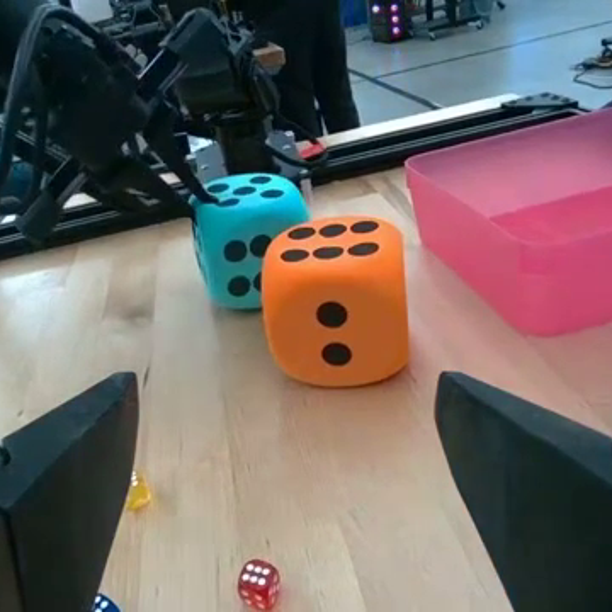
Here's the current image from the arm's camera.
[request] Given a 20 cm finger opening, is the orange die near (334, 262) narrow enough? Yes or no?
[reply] Yes.
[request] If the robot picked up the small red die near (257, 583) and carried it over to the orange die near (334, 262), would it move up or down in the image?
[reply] Up.
